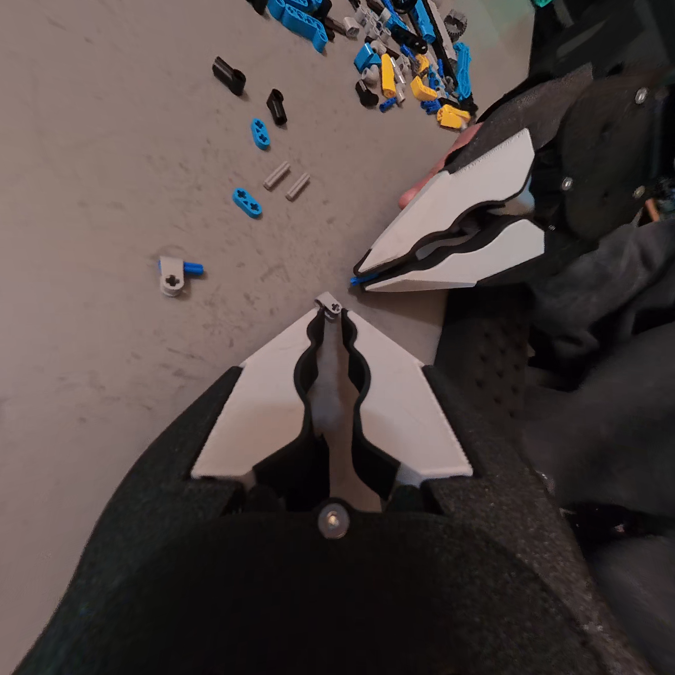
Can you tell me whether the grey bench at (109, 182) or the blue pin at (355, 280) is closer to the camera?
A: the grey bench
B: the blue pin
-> A
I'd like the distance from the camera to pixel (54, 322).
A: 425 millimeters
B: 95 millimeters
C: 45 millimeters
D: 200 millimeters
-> B
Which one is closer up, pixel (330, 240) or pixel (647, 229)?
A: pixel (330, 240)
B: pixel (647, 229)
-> A
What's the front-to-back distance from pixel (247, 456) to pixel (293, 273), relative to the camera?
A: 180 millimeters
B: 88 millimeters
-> B
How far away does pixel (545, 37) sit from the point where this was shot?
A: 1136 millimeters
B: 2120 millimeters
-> B
